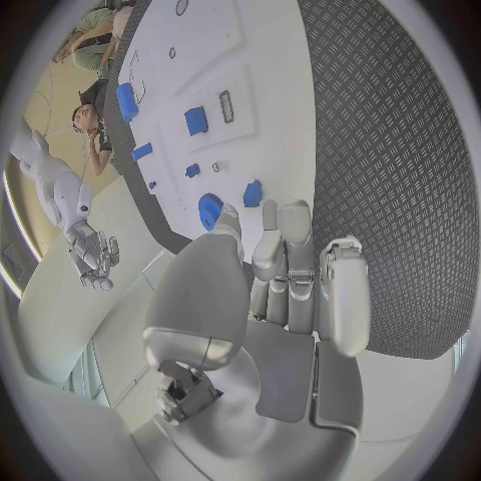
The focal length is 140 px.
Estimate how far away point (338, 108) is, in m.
0.067
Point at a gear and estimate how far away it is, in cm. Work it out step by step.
Location: (208, 209)
Endpoints: (201, 223), (215, 195)
Apparent size = √((215 − 201)² + (223 − 195)²) = 31 px
True size ≈ 4.6 cm
Distance = focal length × true size ÷ apparent size = 140 × 4.6 ÷ 31 = 20.8 cm
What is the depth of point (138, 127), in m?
0.198
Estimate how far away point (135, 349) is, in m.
0.839
